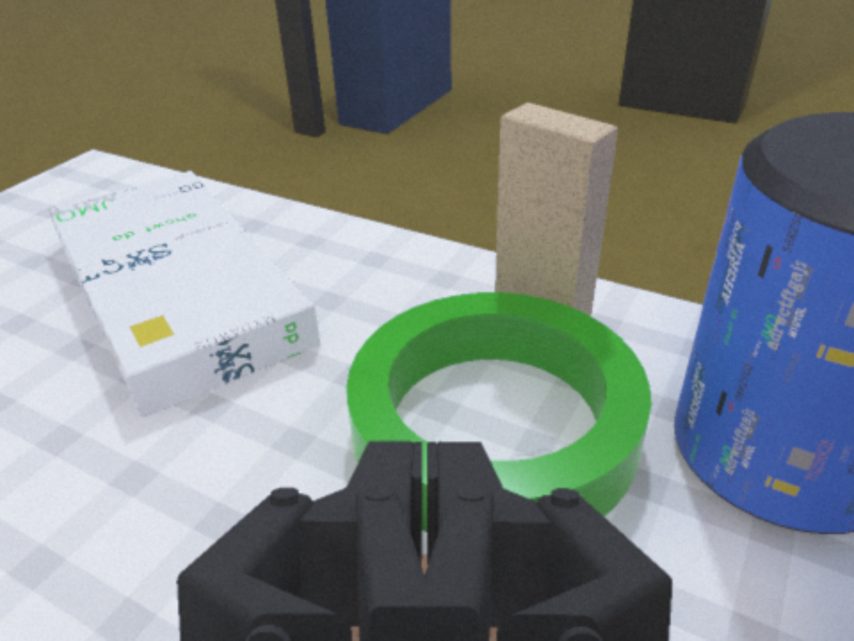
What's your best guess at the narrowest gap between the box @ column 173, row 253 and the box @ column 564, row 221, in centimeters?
8
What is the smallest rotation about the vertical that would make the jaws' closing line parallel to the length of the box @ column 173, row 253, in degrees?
57
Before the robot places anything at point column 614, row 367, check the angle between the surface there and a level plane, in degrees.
1
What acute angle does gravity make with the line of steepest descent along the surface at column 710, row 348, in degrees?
0
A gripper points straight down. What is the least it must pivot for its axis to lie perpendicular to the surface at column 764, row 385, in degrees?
90
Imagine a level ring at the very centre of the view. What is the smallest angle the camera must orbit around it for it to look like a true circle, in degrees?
53
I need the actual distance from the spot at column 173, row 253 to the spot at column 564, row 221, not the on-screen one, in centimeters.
18
